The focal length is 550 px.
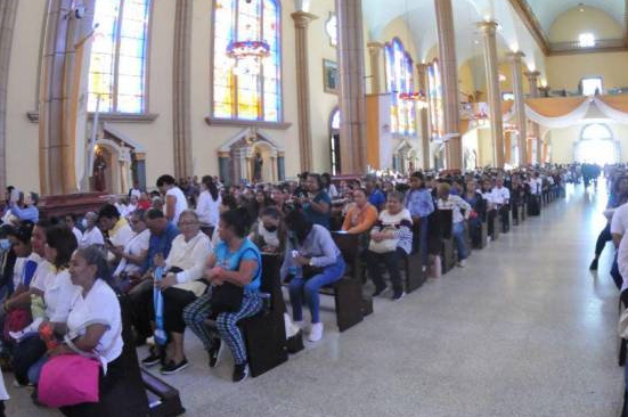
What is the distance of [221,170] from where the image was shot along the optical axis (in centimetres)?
1979

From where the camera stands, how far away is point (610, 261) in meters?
7.29

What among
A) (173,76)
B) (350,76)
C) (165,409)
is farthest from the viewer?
(173,76)

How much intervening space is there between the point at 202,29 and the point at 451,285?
52.3 feet

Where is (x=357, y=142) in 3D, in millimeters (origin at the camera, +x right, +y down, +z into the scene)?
(881, -1301, 10902)

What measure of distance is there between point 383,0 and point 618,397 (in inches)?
1026

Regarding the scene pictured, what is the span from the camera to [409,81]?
31668mm

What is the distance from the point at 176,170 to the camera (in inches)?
726

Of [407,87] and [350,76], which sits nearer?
[350,76]

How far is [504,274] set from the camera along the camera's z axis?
6870 millimetres

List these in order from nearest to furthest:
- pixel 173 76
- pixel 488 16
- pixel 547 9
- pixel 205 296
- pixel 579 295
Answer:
pixel 205 296, pixel 579 295, pixel 173 76, pixel 488 16, pixel 547 9

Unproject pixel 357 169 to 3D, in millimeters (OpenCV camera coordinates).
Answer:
(880, -781, 10899)

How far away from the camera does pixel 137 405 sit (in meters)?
3.17

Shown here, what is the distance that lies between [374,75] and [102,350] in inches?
1030

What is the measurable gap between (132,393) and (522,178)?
14.4 metres

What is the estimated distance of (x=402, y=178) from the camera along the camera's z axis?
1780 centimetres

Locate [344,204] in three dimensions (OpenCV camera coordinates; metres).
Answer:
(0.51, -0.07, 8.79)

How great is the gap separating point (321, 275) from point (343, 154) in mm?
6443

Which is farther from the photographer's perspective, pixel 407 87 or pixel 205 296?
pixel 407 87

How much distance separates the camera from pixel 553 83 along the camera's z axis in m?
42.3

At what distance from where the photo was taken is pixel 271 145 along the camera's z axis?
2125 cm

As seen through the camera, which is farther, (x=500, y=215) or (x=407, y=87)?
(x=407, y=87)

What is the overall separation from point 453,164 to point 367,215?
1132 cm
